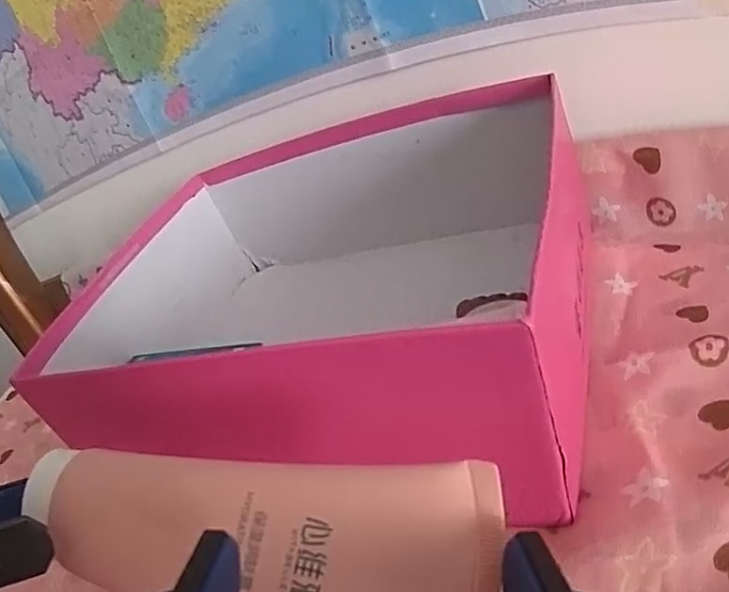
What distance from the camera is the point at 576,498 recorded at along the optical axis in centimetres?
21.2

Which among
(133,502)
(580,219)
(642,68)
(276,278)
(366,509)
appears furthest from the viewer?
(276,278)

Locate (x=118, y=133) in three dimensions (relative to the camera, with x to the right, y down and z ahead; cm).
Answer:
(-24.2, -17.0, 52.7)

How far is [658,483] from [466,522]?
0.127m

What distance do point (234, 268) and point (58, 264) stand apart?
13.80 inches

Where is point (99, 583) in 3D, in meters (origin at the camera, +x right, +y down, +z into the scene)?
(-0.087, 0.089, 0.155)

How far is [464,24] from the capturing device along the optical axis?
0.368m

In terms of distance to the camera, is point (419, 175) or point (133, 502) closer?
point (133, 502)

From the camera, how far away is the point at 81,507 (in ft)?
0.524

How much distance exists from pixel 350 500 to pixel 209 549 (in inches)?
1.43

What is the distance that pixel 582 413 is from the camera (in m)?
0.241

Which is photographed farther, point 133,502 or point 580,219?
point 580,219

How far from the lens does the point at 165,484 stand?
0.496 feet

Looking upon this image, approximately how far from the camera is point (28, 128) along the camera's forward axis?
56.2cm

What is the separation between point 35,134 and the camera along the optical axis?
56.4cm

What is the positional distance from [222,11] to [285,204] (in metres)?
0.171

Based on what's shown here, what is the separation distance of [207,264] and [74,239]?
295 mm

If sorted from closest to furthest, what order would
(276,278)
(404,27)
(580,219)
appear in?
(580,219), (404,27), (276,278)

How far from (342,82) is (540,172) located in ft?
0.539

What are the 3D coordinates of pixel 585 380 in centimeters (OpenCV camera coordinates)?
(10.4, 3.7, 25.6)

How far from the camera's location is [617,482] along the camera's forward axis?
21.1 centimetres

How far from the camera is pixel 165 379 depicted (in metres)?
0.226

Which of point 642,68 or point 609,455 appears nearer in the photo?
point 609,455
